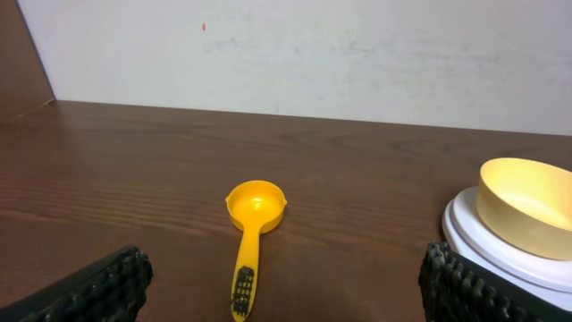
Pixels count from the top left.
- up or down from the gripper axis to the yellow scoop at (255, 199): down
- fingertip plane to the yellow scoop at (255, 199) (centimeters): 22.3
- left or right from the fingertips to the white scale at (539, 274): right
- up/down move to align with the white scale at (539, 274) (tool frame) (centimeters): down by 12.7
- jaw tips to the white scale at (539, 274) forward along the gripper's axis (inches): 4.4
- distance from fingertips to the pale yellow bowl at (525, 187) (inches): 13.8
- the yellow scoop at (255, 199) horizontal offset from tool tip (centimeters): left by 4.0
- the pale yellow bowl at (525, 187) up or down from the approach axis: down
